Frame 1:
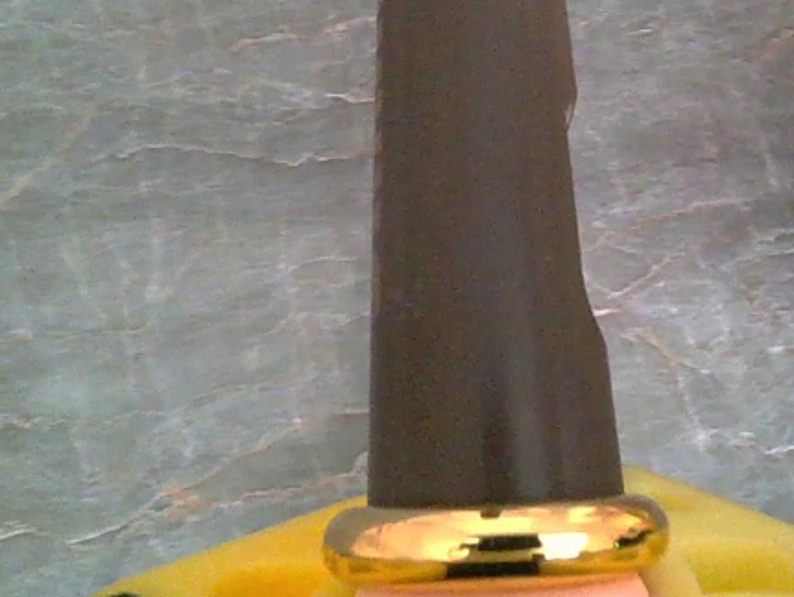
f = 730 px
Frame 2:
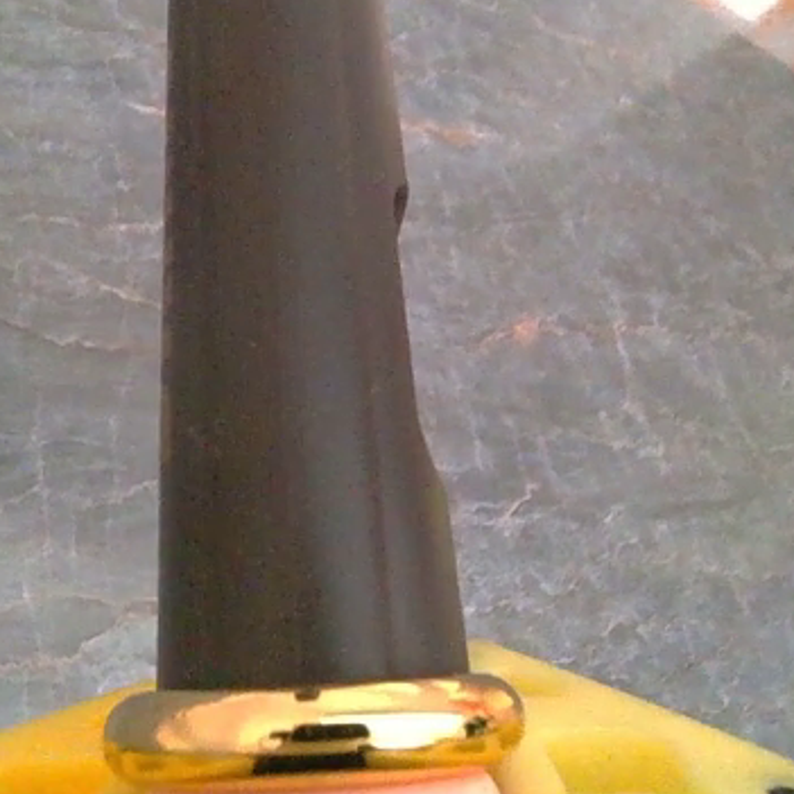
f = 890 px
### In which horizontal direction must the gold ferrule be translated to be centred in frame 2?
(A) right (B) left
A

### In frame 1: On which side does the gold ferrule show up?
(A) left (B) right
B

